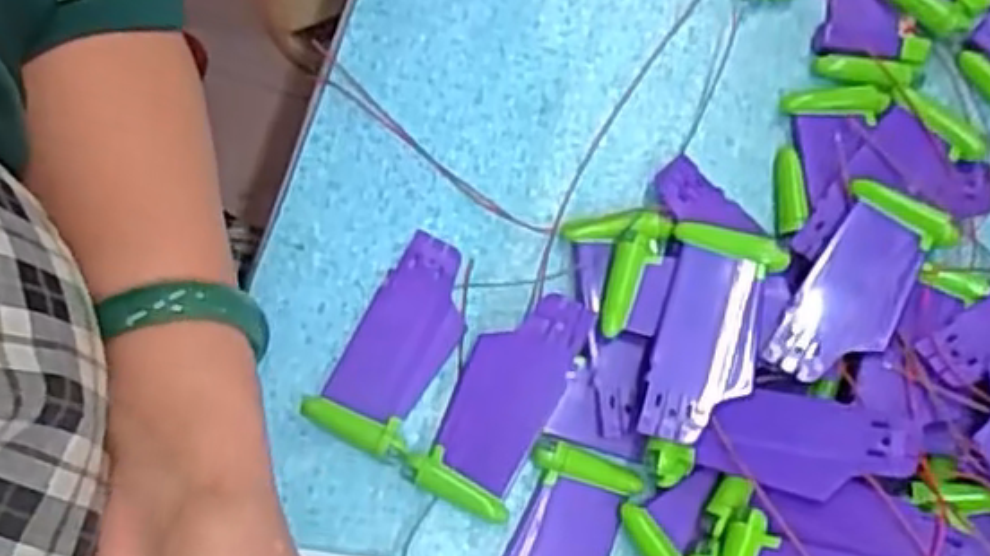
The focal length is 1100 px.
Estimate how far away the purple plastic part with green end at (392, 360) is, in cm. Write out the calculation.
Edge pixels: (446, 243), (346, 443)
Actual size ~ 8.8 cm
Size in pixels = sqrt((446 - 346)**2 + (443 - 243)**2) = 224 px
Depth = focal length * actual size / size in pixels = 1100 * 8.8 / 224 = 43.2 cm
